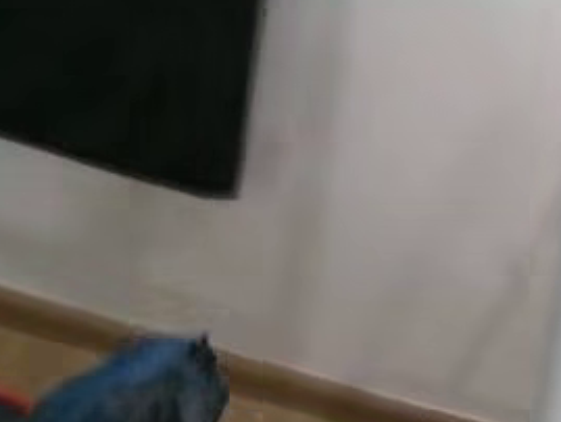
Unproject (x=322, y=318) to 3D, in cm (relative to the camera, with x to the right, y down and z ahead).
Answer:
(4.1, 10.2, 79.8)

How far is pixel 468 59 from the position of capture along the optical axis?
1.774ft

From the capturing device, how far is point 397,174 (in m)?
0.632

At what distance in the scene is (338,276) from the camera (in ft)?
2.450

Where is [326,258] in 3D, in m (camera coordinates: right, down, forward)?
(0.041, 0.041, 0.732)

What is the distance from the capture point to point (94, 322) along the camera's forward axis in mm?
909

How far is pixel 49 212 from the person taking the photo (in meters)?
0.799

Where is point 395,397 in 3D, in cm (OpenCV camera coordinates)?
(12.0, 19.5, 86.5)

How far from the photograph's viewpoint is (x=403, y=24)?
536 mm

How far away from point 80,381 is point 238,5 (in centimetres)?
43.3

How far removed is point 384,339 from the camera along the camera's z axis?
2.608ft

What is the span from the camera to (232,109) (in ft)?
1.820

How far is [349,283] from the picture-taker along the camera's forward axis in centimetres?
75.0
